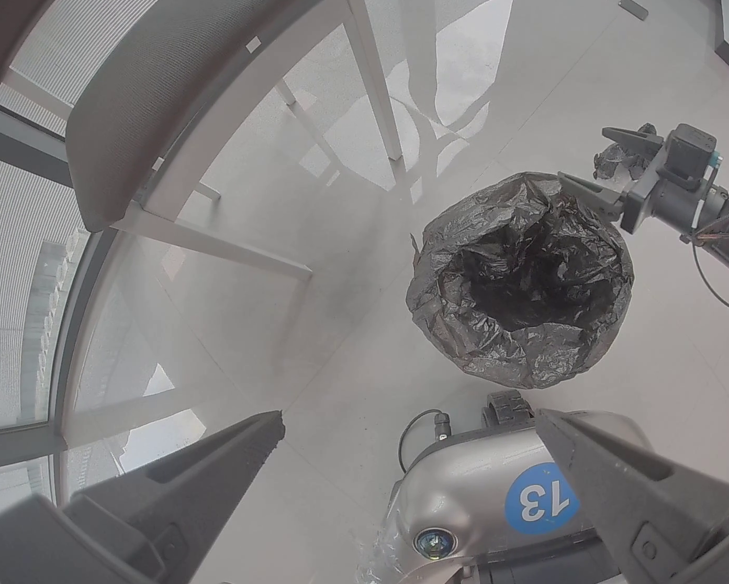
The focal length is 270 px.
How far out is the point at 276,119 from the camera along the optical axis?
0.658 metres

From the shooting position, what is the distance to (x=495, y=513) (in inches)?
9.36

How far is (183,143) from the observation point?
8.17 inches

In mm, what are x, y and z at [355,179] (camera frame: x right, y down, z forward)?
(-24, -253, 586)

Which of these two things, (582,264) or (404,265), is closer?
(582,264)

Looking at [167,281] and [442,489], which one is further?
[167,281]

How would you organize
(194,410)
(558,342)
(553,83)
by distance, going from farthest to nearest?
(194,410) → (553,83) → (558,342)

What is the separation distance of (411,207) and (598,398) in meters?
0.576

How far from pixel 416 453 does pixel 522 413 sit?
252mm

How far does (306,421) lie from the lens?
57.7cm

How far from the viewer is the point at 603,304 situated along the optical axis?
0.243 metres

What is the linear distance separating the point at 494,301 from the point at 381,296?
10.31 inches

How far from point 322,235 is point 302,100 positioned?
409mm

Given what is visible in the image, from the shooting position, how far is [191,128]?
0.664ft

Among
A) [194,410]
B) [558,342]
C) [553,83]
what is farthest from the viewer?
[194,410]

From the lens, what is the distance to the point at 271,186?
25.16 inches

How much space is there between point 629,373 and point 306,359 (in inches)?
27.98

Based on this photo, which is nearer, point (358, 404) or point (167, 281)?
point (358, 404)

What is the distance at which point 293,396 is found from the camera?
1.929 feet

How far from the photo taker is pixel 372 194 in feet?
1.881

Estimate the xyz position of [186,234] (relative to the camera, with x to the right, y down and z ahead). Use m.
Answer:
(-0.204, -0.063, 0.280)

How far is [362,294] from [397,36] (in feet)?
2.467

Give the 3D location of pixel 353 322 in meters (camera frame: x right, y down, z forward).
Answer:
(-0.023, 0.063, 0.564)
